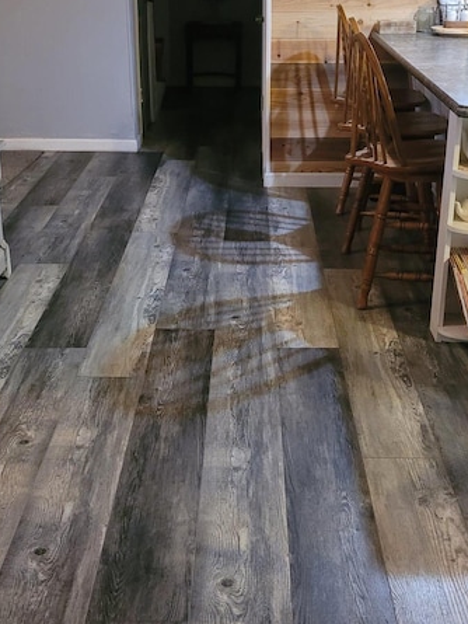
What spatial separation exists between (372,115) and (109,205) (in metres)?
1.73

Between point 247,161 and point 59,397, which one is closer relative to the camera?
point 59,397

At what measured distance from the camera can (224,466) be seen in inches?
92.5

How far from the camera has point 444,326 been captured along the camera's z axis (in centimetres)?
301

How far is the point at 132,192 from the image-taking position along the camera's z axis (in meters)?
4.64

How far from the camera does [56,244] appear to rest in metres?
3.89

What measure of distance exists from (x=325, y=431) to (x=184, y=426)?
1.37 feet

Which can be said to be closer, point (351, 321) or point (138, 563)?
point (138, 563)

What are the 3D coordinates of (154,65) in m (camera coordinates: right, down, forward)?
(-0.65, -2.03, 6.79)

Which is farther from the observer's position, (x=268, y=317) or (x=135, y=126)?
(x=135, y=126)

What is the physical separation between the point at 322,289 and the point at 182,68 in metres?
5.06

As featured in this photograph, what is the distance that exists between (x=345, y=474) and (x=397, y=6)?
3.03 metres

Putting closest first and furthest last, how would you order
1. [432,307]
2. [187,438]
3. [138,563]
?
[138,563], [187,438], [432,307]

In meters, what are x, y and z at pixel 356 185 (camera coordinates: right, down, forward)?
(0.71, -0.73, 4.80)

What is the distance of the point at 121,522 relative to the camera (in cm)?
214

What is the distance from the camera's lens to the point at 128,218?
167 inches

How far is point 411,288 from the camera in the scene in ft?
11.2

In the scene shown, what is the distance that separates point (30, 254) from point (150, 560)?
6.79 feet

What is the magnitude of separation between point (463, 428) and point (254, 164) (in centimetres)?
307

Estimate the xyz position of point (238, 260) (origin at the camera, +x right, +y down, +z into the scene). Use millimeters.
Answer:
(22, -233, 3721)

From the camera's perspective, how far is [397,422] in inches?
99.9

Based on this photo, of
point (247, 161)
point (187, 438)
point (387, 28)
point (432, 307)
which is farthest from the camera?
point (247, 161)

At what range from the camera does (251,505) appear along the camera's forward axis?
2.20 metres
